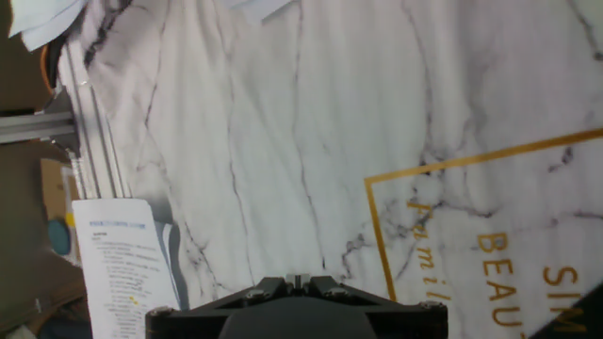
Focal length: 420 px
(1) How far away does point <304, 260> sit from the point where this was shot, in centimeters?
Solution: 38.6 cm
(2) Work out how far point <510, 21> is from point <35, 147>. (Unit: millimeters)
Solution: 1764 mm
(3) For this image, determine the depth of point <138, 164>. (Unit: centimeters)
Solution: 50.8 cm
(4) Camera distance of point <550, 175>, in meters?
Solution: 0.258 m
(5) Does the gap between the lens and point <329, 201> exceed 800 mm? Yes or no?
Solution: no
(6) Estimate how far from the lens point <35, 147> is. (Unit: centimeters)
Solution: 160.6 cm
